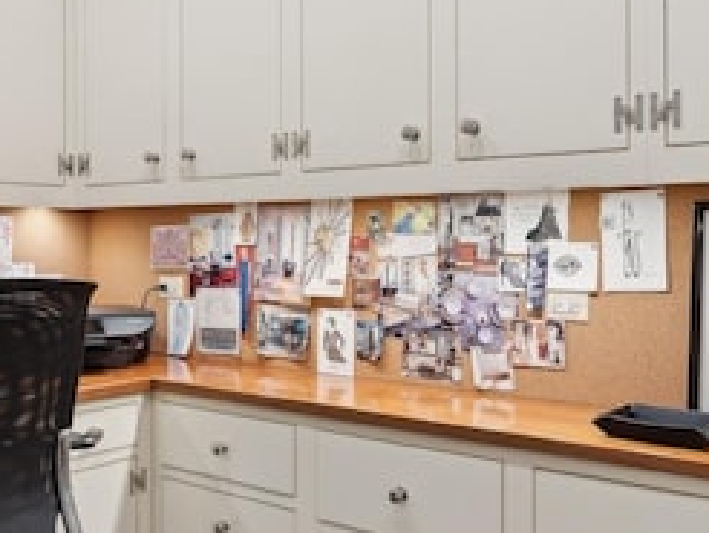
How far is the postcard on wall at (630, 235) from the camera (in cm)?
210.0
